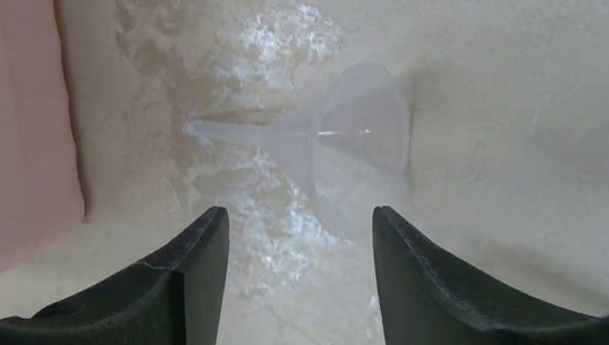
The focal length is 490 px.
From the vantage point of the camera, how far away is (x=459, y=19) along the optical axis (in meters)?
0.187

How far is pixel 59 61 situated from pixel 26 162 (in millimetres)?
61

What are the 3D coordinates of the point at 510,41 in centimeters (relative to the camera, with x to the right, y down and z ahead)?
(7.7, -4.9, 18.1)

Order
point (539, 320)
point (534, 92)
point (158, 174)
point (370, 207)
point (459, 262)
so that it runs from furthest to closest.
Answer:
1. point (158, 174)
2. point (370, 207)
3. point (534, 92)
4. point (459, 262)
5. point (539, 320)

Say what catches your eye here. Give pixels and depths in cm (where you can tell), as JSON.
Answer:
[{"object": "desk", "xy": [553, 20], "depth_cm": 17.4}, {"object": "clear funnel", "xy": [358, 128]}]

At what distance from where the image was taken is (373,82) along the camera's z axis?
20.5 cm

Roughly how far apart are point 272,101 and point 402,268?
0.138 meters

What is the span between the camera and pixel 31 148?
252 millimetres

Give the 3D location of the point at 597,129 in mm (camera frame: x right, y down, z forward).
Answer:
(105, -15, 175)

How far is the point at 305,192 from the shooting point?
0.227 m

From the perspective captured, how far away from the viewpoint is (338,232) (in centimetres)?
22.4

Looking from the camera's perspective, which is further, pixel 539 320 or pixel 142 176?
pixel 142 176

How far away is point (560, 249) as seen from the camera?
0.187 m

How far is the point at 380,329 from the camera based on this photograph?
0.224 metres

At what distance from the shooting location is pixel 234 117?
235 millimetres

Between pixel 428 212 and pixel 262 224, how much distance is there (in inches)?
3.15

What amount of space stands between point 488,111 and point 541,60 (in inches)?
1.02

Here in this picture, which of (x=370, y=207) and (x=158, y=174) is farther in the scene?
(x=158, y=174)
